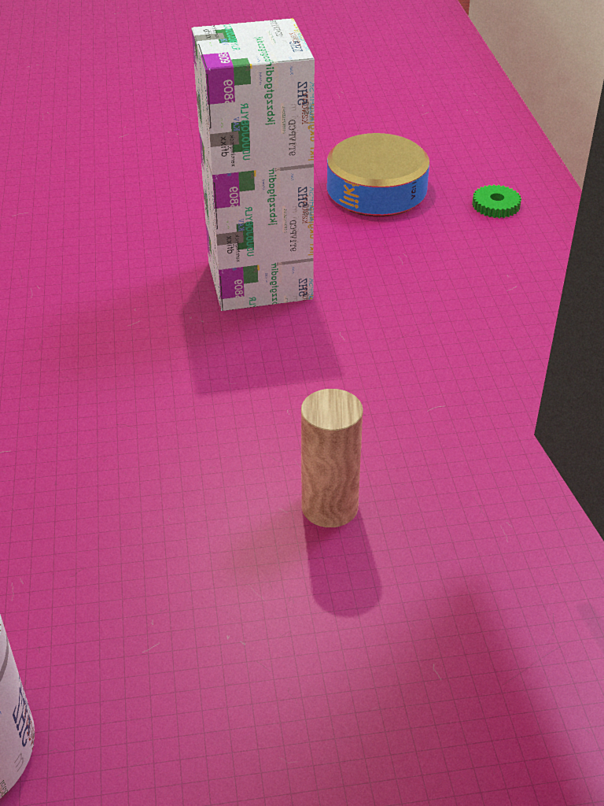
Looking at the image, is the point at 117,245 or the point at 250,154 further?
the point at 117,245

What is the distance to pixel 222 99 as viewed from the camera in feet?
2.240

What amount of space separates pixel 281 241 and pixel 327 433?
0.732 ft

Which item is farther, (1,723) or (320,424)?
(320,424)

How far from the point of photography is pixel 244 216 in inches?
29.27

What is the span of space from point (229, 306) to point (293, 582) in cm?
25.7

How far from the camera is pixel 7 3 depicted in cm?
122.2

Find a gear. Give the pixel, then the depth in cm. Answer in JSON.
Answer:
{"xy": [496, 201], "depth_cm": 89.1}

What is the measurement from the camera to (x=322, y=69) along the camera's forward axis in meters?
1.093

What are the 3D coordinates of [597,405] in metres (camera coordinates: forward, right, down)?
(0.511, 0.140, 0.001)

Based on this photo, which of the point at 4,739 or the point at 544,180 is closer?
the point at 4,739

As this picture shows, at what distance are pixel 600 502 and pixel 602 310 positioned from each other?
9.9 centimetres

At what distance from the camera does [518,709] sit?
546 mm

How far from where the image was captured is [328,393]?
1.984ft

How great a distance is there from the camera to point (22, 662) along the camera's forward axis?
0.568 metres

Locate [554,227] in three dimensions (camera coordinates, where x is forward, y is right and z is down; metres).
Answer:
(0.875, 0.206, -0.142)

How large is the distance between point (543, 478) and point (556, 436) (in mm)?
111

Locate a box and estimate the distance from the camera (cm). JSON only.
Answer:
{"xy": [257, 160], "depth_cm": 71.7}

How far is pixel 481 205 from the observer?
88.5 cm
